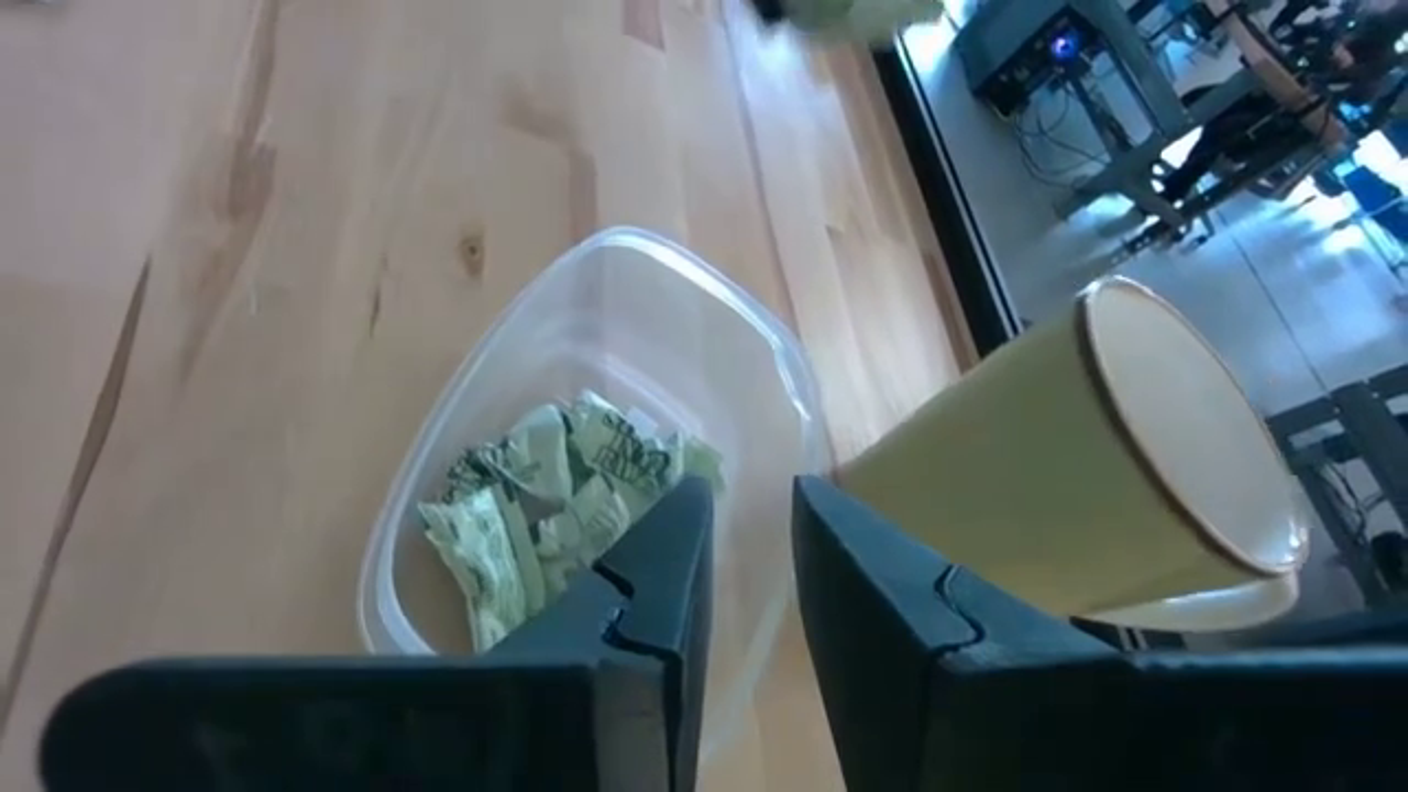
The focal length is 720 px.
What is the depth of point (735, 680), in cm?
21.7
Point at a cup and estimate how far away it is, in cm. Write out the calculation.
Pixel: (1083, 471)
Opposite edges: (985, 359), (1157, 599)
Apparent size = √((1157 − 985)² + (599 − 359)²) = 295 px
Real size ≈ 8.3 cm
Distance = focal length × real size ÷ apparent size = 720 × 8.3 ÷ 295 = 20.3 cm
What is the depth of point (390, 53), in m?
0.262
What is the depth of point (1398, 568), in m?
2.332
